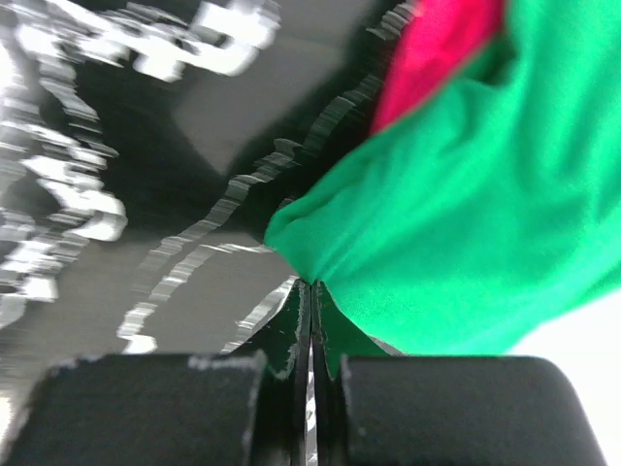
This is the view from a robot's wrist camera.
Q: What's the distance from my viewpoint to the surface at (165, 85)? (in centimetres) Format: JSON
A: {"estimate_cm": 11.6}
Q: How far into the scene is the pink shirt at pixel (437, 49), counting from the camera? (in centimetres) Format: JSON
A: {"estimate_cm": 15.9}
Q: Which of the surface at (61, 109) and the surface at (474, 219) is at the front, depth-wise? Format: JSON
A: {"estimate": "surface at (61, 109)"}
